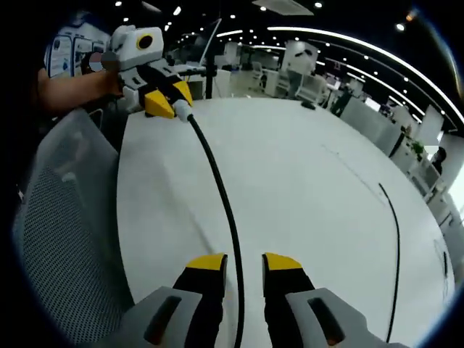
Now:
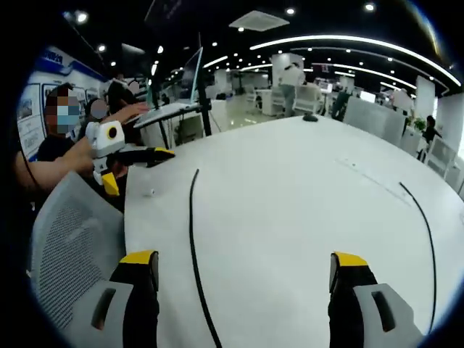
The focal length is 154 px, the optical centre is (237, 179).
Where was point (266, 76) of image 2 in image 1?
[277, 58]
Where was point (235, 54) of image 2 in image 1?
[251, 31]
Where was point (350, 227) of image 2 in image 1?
[323, 200]
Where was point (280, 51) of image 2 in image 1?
[296, 38]
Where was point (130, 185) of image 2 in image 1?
[128, 132]
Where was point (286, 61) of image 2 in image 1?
[300, 49]
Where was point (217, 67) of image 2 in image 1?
[230, 39]
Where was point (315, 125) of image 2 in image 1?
[311, 113]
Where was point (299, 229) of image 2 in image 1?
[277, 189]
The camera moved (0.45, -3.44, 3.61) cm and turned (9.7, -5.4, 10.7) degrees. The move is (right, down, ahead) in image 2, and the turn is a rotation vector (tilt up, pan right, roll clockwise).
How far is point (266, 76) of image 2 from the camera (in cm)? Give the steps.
Match in image 1: (277, 58)
Lens distortion: too large to triangulate
Depth ≈ 492.9 cm
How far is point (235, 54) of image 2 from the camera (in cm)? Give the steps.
Match in image 1: (251, 31)
Lens distortion: too large to triangulate
Depth ≈ 450.8 cm
